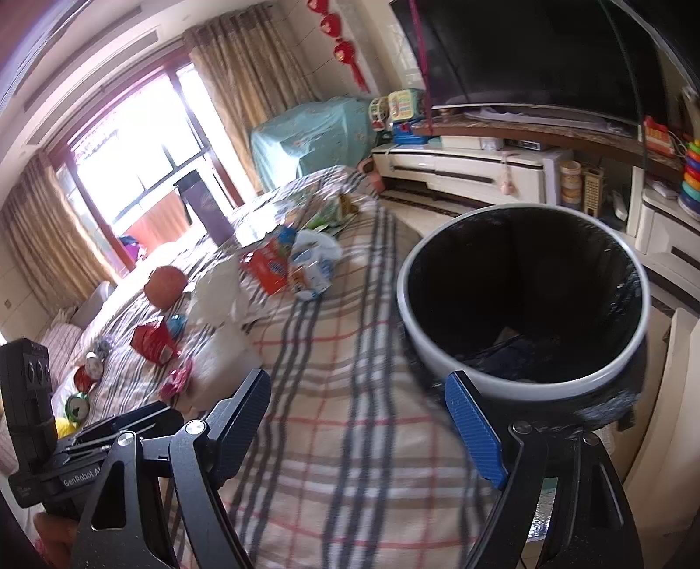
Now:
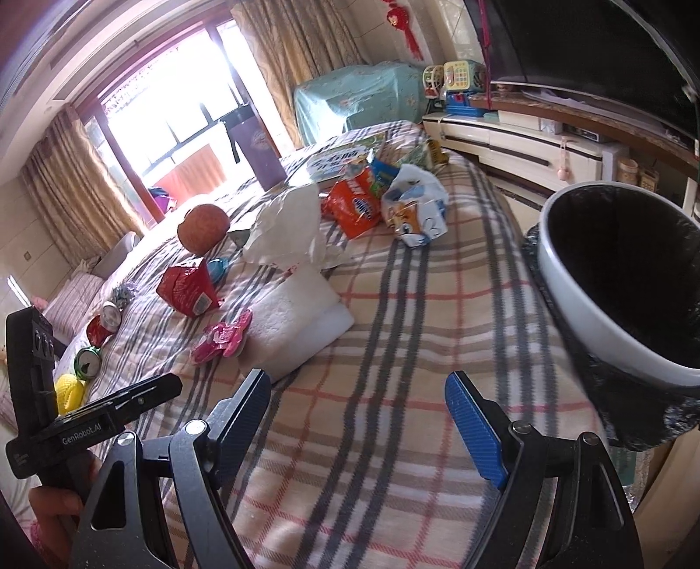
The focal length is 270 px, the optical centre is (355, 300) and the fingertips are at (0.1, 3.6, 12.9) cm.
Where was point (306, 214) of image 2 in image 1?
[228, 283]
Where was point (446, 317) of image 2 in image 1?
[324, 355]
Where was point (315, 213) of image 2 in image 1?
[234, 281]
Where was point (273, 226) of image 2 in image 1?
[205, 294]
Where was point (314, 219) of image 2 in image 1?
[234, 286]
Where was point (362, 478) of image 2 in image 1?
[263, 472]
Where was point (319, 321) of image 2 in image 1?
[235, 365]
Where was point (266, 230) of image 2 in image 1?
[200, 298]
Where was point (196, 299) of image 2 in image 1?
[161, 351]
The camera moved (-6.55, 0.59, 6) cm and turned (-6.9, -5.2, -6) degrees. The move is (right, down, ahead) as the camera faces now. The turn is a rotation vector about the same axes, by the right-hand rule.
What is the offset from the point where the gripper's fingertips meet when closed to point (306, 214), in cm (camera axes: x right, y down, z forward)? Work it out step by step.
Match in image 1: (228, 283)
Lens distortion: too large to triangulate
Estimated depth ≈ 20.1 cm
Right of the camera ≈ -3.8 cm
Down from the camera ≈ -6.8 cm
Offset = (right, down, depth) - fingertips = (-3.8, -6.8, 20.1) - (0.1, 3.6, 12.9) = (-3.9, -10.4, 7.2) cm
Between the fingers? no
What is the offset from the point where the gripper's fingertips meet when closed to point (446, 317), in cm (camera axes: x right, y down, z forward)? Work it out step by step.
Match in image 1: (324, 355)
Lens distortion: small
Without the rotation = (324, 355) rotated by (6.9, 5.2, 6) degrees = (345, 319)
Disparity in x = 345 - 446 = -101 px
Pixels from centre = 345 - 355 = -10 px
Depth = (focal length × move right - pixels from centre × move ahead) / disparity = (270 × (-6.55) - (-10) × 6) / (-101) = (-1768.5 - (-60)) / (-101) = -1708.5 / (-101) = 16.9 cm
Right of the camera ≈ 5.9 cm
Down from the camera ≈ 1.1 cm
Offset = (right, down, depth) - fingertips = (5.9, 1.1, 16.9) - (0.1, 3.6, 12.9) = (5.8, -2.5, 4.0) cm
Between the fingers? no
